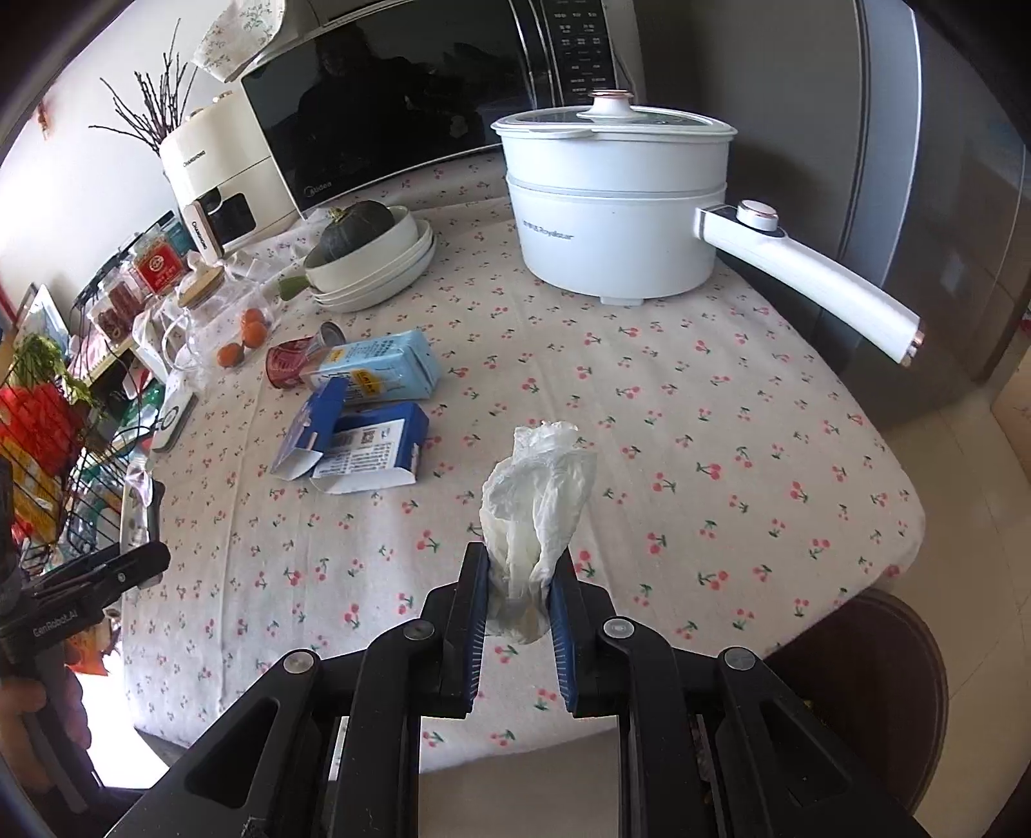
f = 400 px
Q1. Need to know the nearer one: the white electric pot or the crumpled white tissue.
A1. the crumpled white tissue

Q2. What's the length of the vector from the crumpled white tissue at (539, 489) to the light blue carton at (380, 369)?
A2. 22.4 centimeters

Q3. What would the crumpled white tissue measure tip to tip?
A3. 6.7 centimeters

Q4. I need the actual distance from the white electric pot at (612, 213) to the opened dark blue box at (350, 442), not the on-screen one.
A4. 27.5 centimeters

Q5. Set the gripper width for the crumpled white tissue: how wide is it?
A5. 2.7 centimeters

Q6. Let me know the depth of the opened dark blue box.
A6. 27.9 centimeters

